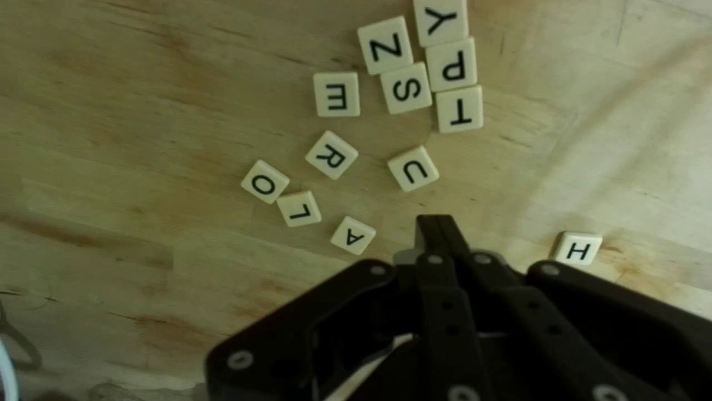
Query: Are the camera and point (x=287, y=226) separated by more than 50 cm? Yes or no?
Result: no
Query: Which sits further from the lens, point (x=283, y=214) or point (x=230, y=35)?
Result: point (x=283, y=214)
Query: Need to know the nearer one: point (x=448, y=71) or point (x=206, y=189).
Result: point (x=448, y=71)
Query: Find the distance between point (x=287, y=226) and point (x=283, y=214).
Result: 1.2 cm
